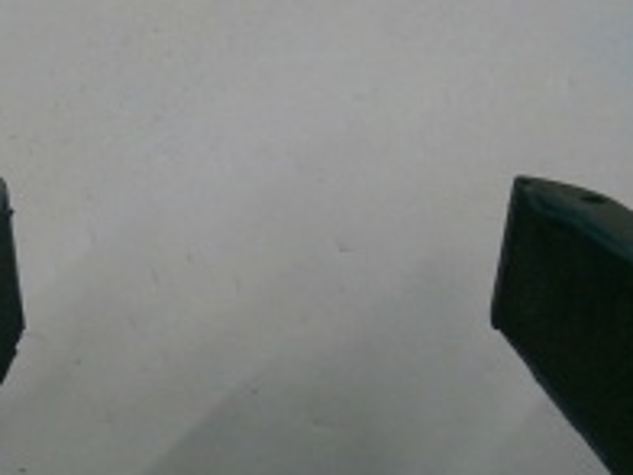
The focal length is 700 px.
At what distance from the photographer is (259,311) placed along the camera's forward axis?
0.14m

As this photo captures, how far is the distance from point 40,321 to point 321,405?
0.06 metres

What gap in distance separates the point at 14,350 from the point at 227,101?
0.09 metres

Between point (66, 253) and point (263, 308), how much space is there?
1.78 inches

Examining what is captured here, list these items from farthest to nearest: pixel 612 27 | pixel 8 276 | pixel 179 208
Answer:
pixel 612 27
pixel 179 208
pixel 8 276

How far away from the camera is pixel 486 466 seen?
122 millimetres

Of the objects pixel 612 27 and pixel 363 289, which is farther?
pixel 612 27

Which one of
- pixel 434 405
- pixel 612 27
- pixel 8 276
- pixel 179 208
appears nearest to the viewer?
pixel 8 276

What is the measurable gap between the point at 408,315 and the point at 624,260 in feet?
0.19

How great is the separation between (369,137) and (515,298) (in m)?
0.07

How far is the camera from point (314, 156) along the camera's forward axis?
6.15 inches

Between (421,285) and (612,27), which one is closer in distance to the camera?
(421,285)

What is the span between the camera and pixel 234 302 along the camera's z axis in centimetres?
13.8

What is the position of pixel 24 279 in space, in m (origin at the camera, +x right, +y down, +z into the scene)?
(-0.062, 0.009, 0.142)

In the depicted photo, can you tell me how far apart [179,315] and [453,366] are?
5.3 cm

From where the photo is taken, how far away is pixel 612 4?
0.17 m

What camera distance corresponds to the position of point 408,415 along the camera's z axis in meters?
0.13

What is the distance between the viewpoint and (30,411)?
5.01 inches

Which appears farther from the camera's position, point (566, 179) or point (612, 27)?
point (612, 27)

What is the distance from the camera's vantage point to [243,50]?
0.17 metres

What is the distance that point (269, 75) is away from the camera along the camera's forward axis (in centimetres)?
16.9

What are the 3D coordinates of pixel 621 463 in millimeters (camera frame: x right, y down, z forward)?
(34, 26, 84)

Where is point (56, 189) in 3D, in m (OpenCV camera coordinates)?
(-0.059, -0.011, 0.154)
